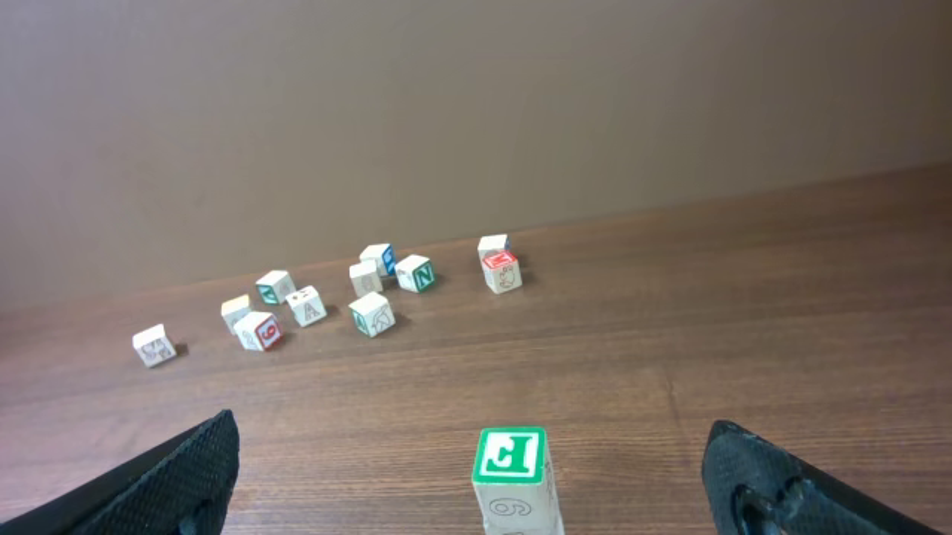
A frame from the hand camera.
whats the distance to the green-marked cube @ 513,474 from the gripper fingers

115 mm

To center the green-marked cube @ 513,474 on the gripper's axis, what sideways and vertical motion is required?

17 mm to the right / 88 mm down

